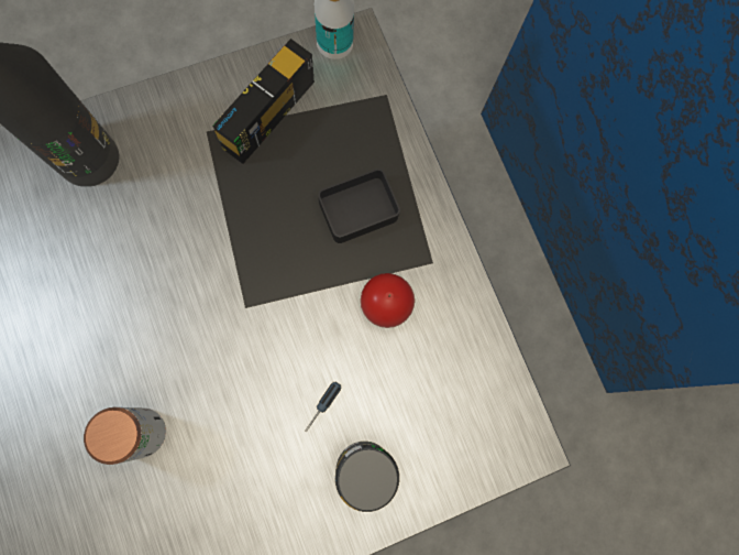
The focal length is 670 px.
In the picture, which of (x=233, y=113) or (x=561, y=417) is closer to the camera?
(x=233, y=113)

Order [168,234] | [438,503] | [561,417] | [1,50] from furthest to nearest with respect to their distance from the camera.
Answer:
[561,417] > [168,234] > [438,503] > [1,50]

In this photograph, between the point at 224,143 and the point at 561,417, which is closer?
the point at 224,143

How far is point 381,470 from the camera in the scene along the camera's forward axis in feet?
2.563

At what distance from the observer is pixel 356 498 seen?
774mm

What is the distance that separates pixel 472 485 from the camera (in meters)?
0.917

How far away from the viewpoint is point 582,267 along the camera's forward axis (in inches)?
58.19

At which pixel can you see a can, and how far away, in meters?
[123,434], 0.795 meters

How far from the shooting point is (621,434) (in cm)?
158.8

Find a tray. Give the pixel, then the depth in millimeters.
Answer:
(359, 205), 986 millimeters

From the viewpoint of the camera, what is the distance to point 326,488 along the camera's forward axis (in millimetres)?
908

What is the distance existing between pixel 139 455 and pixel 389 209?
1.547 ft

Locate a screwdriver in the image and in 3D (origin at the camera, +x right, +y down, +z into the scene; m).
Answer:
[326,400], at (-0.059, 0.167, 0.916)

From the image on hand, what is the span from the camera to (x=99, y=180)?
3.176 ft

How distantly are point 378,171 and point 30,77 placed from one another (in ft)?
1.471

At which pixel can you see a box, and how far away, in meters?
(265,101), 0.924 meters

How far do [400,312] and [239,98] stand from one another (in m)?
0.366

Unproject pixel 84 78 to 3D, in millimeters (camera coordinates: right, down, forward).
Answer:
(-716, -499, 1709)

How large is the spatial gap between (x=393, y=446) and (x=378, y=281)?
0.229 m

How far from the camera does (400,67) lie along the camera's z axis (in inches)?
69.01

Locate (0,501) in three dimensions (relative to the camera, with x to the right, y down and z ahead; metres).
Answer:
(-0.480, 0.291, 0.889)
